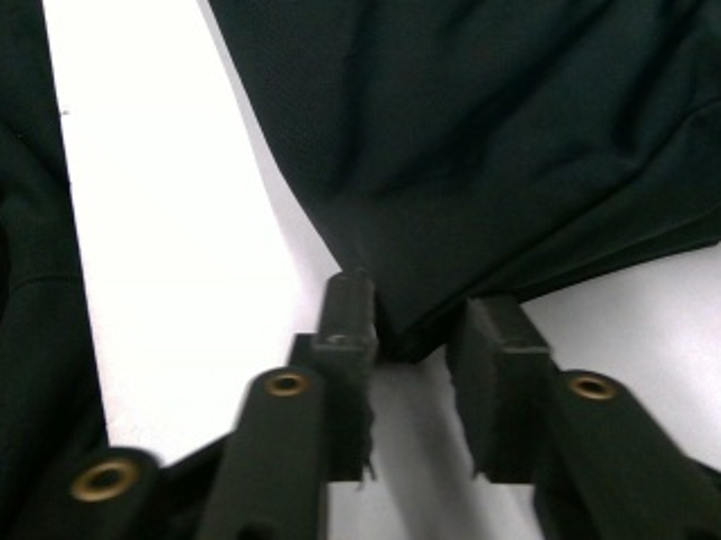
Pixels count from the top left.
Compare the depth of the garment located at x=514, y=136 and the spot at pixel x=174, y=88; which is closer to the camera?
the garment located at x=514, y=136
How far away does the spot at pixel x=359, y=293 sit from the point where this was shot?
about 8.5 centimeters
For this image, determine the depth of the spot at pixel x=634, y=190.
about 8.3 centimeters
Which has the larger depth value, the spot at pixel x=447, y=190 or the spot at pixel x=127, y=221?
the spot at pixel x=127, y=221
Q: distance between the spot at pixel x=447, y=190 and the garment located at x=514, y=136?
about 1.6 centimeters
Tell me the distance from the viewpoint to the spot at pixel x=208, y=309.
about 12.1 centimeters
